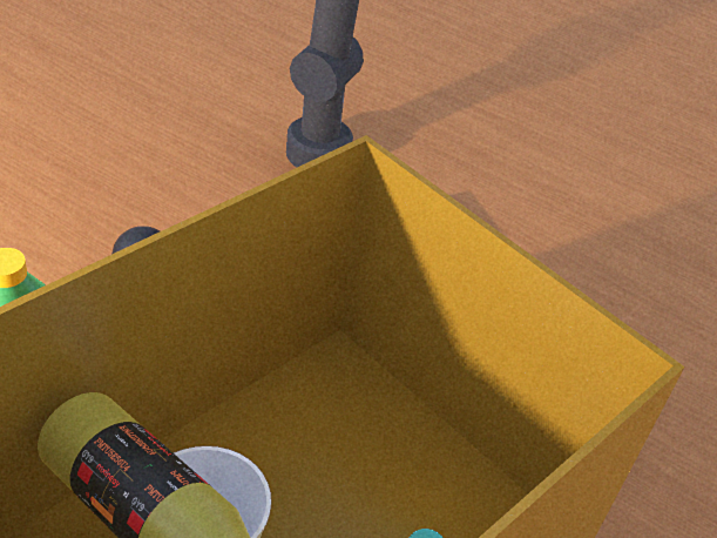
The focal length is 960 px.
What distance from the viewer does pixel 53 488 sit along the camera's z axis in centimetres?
72.3

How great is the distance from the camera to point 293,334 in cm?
84.2

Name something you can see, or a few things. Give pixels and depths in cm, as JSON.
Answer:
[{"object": "bottle", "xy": [167, 513], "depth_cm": 57.2}]

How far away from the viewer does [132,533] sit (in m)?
0.581

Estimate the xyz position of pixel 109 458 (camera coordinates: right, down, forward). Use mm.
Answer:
(-155, 118, 608)

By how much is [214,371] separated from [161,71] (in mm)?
518

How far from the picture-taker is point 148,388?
735 millimetres

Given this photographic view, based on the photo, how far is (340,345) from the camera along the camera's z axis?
34.78 inches

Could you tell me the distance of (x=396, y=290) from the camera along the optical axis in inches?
31.65

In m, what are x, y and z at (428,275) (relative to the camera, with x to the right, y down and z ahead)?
(0.056, 0.005, 0.762)

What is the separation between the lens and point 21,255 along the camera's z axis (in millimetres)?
736

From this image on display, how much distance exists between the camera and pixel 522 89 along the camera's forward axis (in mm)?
1236

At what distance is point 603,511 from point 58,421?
1.300 feet

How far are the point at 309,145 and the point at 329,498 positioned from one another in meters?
0.422

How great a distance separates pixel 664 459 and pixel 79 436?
1.627 feet

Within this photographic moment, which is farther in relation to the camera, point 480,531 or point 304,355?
point 304,355
